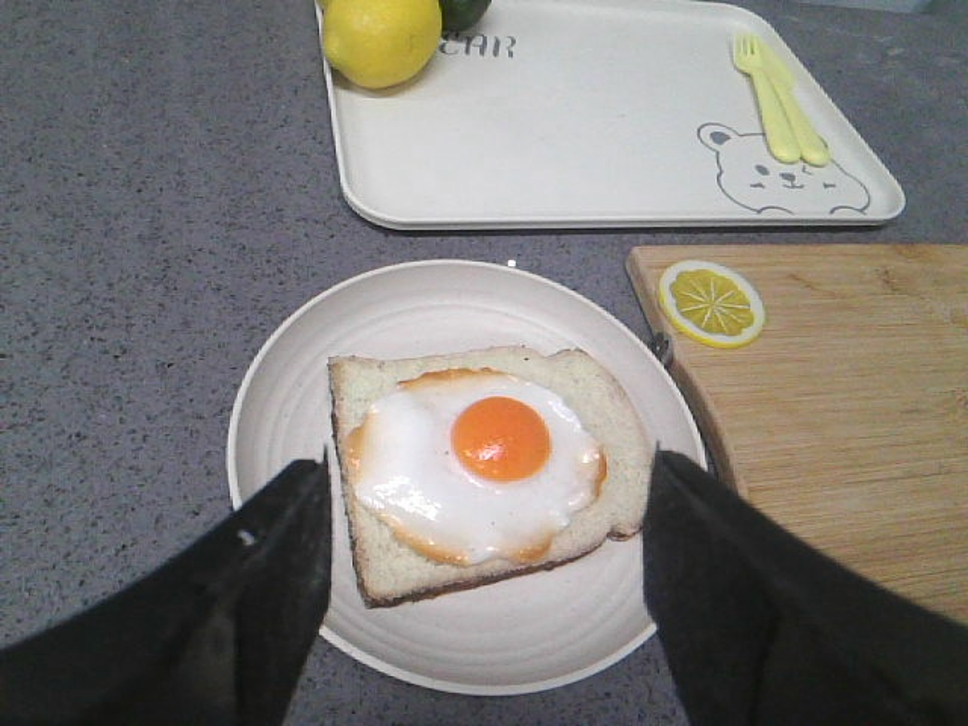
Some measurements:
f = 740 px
the fried egg width (real) (inches): 3.5
the round white plate at (539, 631) camera distance (inches): 11.2
width (the bread) (inches): 5.3
viewer distance to the bread (inches): 10.8
